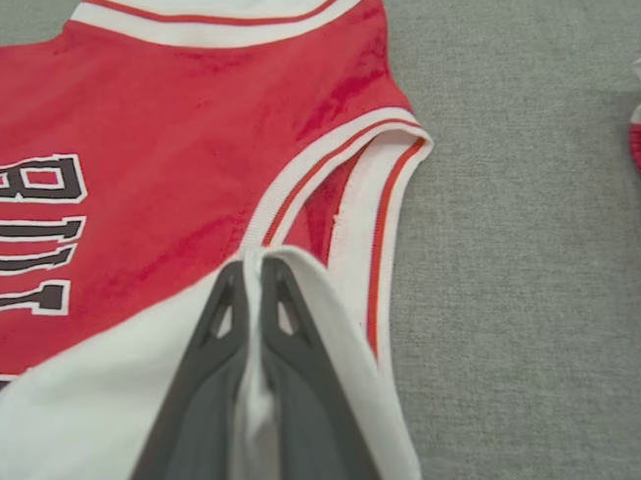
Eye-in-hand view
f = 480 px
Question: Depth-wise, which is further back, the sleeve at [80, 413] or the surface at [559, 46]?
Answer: surface at [559, 46]

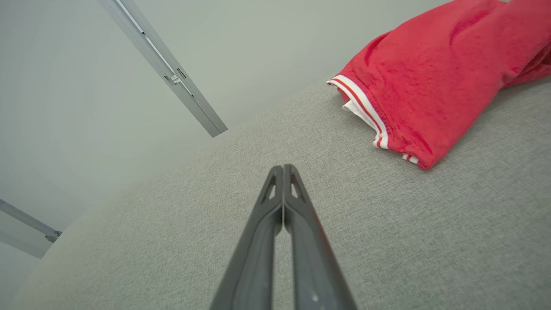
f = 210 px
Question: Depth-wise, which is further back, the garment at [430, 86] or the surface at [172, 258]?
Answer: surface at [172, 258]

